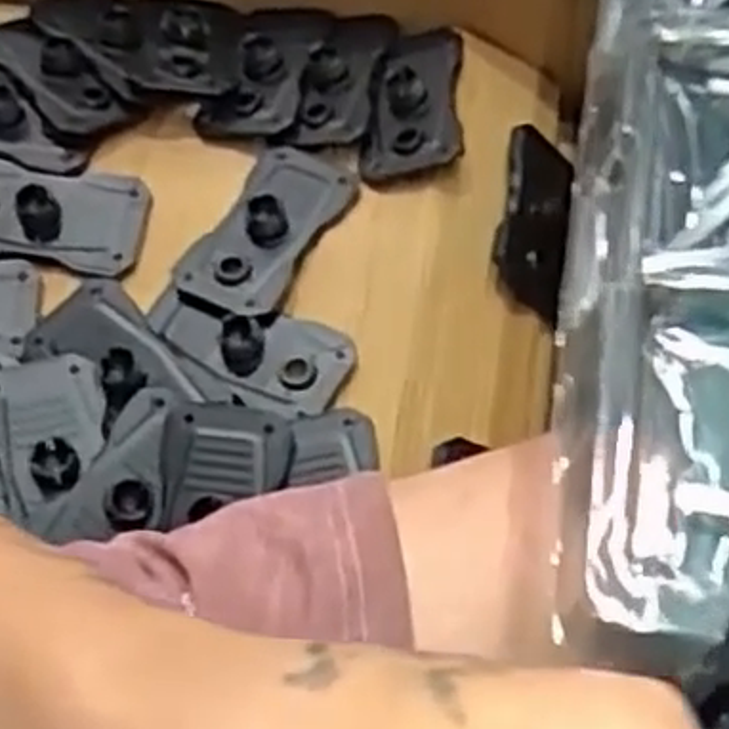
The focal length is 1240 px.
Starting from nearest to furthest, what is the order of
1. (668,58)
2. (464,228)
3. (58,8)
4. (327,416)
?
(668,58) → (327,416) → (464,228) → (58,8)

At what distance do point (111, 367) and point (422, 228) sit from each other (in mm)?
181

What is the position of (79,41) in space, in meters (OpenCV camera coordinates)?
(-0.165, -0.188, 0.738)

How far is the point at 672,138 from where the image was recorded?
404 millimetres

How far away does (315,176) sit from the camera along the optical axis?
0.694m

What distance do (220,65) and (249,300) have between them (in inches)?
6.47

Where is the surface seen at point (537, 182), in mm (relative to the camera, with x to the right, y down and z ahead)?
(97, -102, 692)

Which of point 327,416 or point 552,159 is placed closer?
point 327,416

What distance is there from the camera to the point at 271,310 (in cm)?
65.1

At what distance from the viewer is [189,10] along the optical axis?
0.783m

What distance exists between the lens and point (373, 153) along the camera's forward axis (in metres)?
0.694

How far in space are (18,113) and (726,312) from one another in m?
0.484

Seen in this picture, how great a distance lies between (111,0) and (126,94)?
0.099 meters

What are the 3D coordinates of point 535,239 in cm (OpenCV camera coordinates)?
(9.3, -6.8, 67.5)

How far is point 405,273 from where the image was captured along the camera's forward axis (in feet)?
2.187

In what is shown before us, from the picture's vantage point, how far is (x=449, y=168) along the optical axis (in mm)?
679

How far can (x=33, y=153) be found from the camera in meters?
0.706

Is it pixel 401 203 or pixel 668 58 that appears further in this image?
pixel 401 203

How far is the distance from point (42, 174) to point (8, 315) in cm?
8.8

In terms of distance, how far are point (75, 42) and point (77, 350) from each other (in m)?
0.210

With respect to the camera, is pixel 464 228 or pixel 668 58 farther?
pixel 464 228

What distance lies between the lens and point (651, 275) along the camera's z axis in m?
0.354

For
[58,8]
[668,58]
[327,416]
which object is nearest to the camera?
[668,58]
